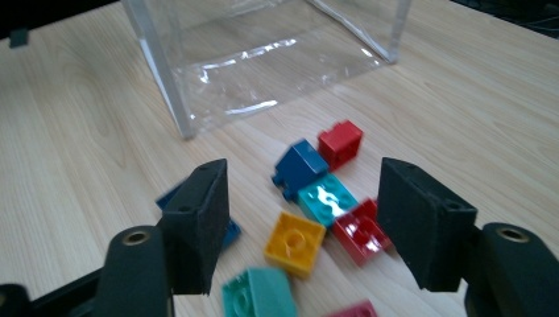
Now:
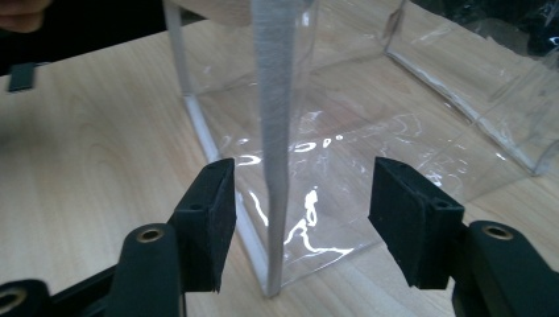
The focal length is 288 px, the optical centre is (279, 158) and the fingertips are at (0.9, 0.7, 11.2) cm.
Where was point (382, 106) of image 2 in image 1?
[287, 31]
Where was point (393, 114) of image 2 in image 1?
[295, 35]
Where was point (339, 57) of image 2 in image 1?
[264, 3]
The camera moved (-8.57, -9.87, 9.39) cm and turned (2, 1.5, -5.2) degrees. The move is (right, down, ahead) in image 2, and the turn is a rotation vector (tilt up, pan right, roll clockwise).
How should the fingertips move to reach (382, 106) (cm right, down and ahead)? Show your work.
Match in image 1: (287, 31)
Lens distortion: small
With the camera's turn undone = (287, 31) rotated by (-2, -1.5, 5.2) degrees = (290, 44)
Parallax in x = 290 − 382 = -92 px
Pixels from centre = 290 − 279 = 11 px
Depth = (focal length × move right − pixels from centre × move ahead) ÷ parallax = (288 × (-8.57) − 11 × 9.39) ÷ (-92) = (-2468.16 − 103.29) ÷ (-92) = -2571.45 ÷ (-92) = 28.0 cm
Right of the camera = (x − centre x) × depth ÷ focal length = (382 − 279) × 28.0 ÷ 288 = 10.0 cm
Down from the camera = (y − centre y) × depth ÷ focal length = (106 − 158) × 28.0 ÷ 288 = -5.1 cm
Offset = (right, down, depth) − fingertips = (10.0, -5.1, 28.0) − (0.9, 0.7, 11.2) = (9.1, -5.8, 16.8) cm
Would closing now pinch that exact spot? no
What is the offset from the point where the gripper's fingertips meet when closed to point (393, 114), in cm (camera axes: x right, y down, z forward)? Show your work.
Match in image 1: (295, 35)
Lens distortion: small
With the camera's turn undone = (295, 35) rotated by (-2, -1.5, 5.2) degrees = (298, 48)
Parallax in x = 298 − 393 = -95 px
Pixels from centre = 298 − 279 = 19 px
Depth = (focal length × move right − pixels from centre × move ahead) ÷ parallax = (288 × (-8.57) − 19 × 9.39) ÷ (-95) = (-2468.16 − 178.41) ÷ (-95) = -2646.57 ÷ (-95) = 27.9 cm
Right of the camera ≈ 11.2 cm
Down from the camera ≈ -4.3 cm
Offset = (right, down, depth) − fingertips = (11.2, -4.3, 27.9) − (0.9, 0.7, 11.2) = (10.3, -5.0, 16.7) cm
Would closing now pinch that exact spot? no
